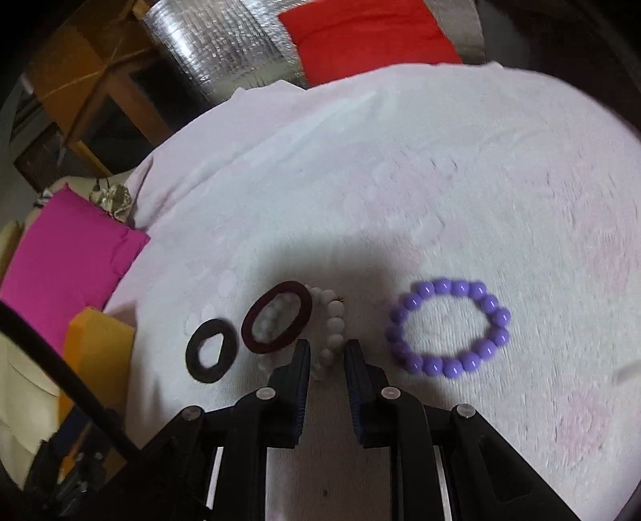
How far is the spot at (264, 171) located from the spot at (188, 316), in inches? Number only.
7.2
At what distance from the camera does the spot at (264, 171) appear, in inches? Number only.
10.3
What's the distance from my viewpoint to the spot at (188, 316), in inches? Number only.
7.4
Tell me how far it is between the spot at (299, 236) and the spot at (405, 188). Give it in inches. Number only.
3.3
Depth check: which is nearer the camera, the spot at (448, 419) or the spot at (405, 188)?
spot at (448, 419)
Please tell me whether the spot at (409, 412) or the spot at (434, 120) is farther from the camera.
spot at (434, 120)
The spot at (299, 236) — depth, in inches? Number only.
6.9
